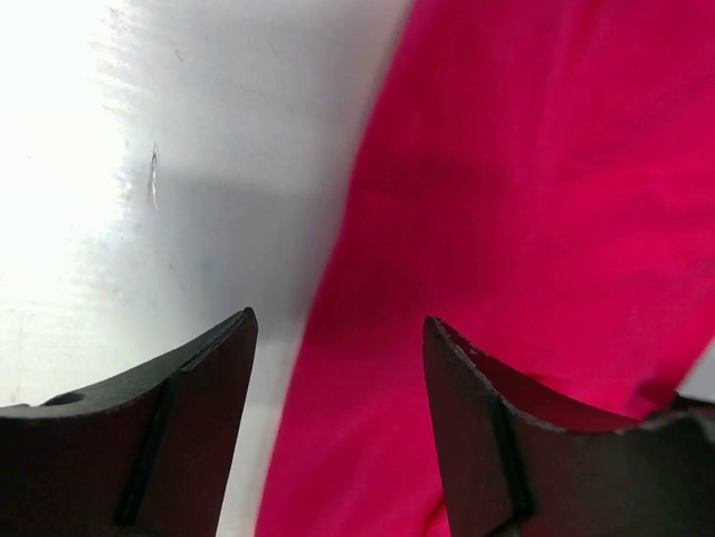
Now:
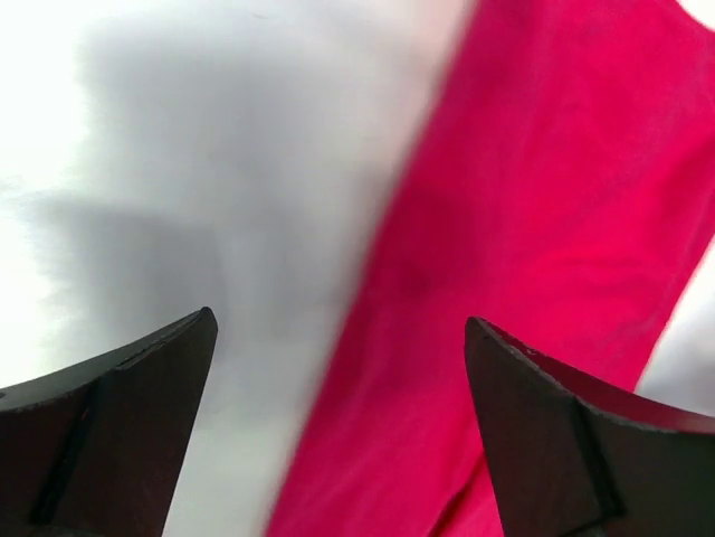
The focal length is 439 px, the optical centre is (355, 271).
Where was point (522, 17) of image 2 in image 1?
out of view
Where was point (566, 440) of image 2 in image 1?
on the gripper
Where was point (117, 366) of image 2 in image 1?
on the gripper
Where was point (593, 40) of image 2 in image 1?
out of view
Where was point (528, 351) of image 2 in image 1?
on the gripper
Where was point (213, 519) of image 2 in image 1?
[217, 152]
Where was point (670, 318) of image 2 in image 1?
out of view
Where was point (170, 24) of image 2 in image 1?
out of view
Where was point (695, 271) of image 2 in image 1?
out of view
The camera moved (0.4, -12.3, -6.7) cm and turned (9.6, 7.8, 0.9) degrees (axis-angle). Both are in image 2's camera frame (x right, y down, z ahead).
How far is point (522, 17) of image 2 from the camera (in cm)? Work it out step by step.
Same point in image 1: out of view, so can't triangulate
Depth by eye ≈ 17.0 cm
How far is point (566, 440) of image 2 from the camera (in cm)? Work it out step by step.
Same point in image 1: it moves with the camera, so can't triangulate
Depth by eye ≈ 7.8 cm
